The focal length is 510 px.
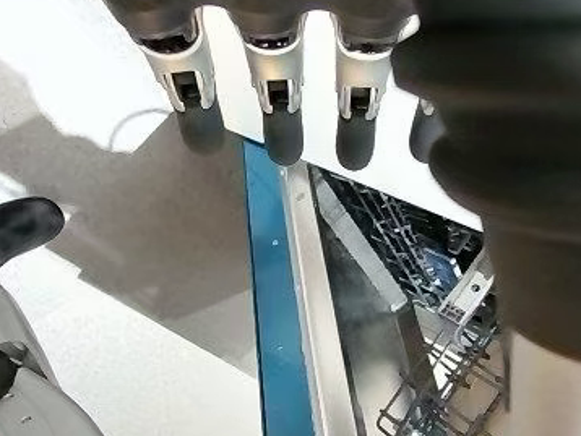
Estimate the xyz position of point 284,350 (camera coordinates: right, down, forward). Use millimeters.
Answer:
(-6, 123, 455)

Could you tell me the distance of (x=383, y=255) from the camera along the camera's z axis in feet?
2.635

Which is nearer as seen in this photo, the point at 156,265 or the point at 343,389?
the point at 343,389

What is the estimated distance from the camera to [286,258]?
1.688ft

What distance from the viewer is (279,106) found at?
17.0cm

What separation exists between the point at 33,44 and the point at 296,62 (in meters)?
0.568

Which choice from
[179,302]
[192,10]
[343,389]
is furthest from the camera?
[179,302]

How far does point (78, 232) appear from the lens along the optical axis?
72.7 centimetres

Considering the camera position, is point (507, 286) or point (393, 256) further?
point (393, 256)

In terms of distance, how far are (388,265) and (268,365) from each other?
0.417 m

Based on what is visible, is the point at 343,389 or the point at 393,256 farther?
the point at 393,256

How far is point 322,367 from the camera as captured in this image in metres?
0.434

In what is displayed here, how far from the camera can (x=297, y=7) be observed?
0.092 meters

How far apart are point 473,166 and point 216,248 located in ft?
2.724

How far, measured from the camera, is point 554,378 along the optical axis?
6.6 centimetres

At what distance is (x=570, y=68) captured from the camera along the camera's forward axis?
0.050m

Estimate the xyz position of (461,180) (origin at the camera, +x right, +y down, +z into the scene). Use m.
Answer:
(0.022, -0.005, 0.065)

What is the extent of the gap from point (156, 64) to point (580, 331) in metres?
0.119

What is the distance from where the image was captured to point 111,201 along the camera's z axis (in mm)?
738

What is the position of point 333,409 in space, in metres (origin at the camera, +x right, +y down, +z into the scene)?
(0.035, 0.161, 0.410)

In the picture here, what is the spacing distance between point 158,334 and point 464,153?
0.868 metres

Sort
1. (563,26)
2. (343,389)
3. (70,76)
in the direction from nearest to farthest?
1. (563,26)
2. (343,389)
3. (70,76)

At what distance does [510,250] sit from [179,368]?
0.937 m
